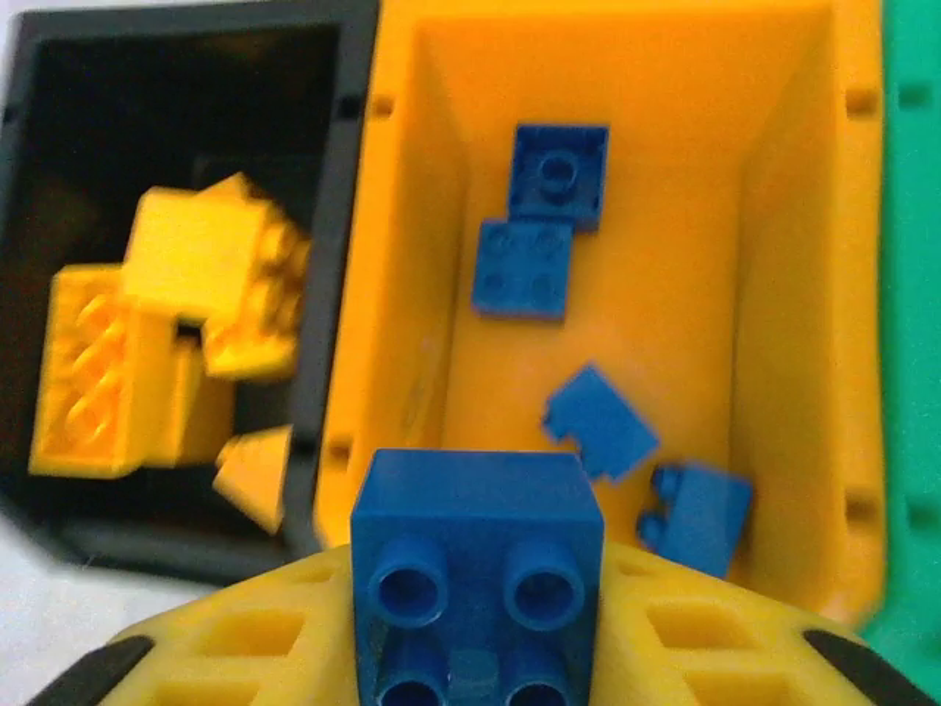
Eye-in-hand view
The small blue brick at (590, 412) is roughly 1.9 centimeters across.
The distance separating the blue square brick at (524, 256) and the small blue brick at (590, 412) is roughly 5.7 centimeters.
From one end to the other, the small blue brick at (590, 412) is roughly 3.1 centimeters.
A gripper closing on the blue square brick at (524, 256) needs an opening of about 3.1 centimeters.
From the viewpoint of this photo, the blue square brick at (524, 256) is 19.3 centimeters away.
